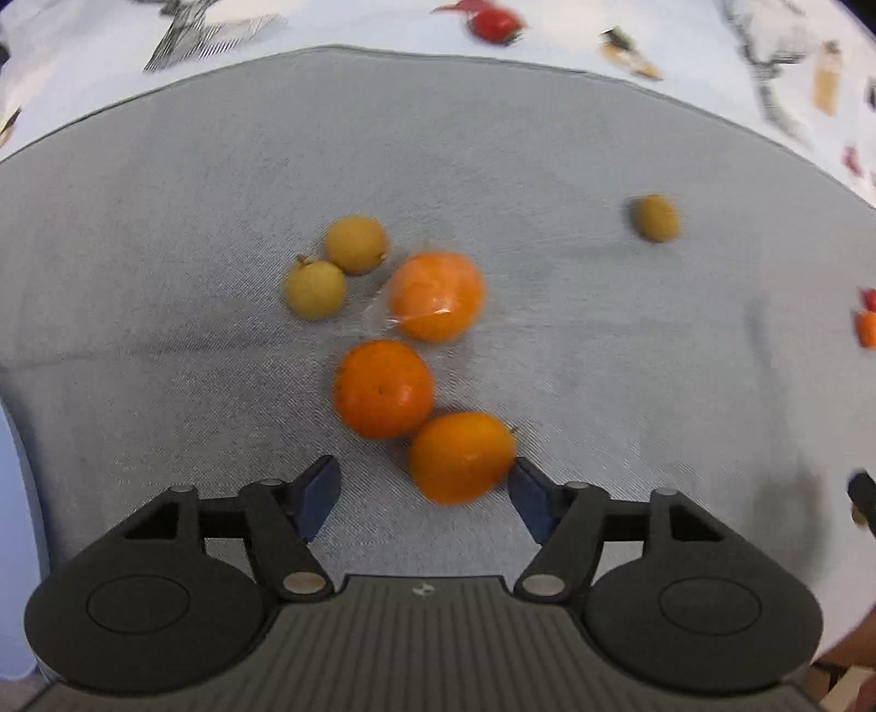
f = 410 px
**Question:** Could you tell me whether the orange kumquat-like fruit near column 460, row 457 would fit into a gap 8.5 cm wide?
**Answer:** yes

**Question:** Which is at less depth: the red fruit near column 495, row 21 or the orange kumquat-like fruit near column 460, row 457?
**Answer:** the orange kumquat-like fruit

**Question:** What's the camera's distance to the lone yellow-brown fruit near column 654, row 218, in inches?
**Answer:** 7.3 in

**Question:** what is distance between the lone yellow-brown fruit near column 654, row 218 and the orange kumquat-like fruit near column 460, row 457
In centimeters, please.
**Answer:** 16.5 cm

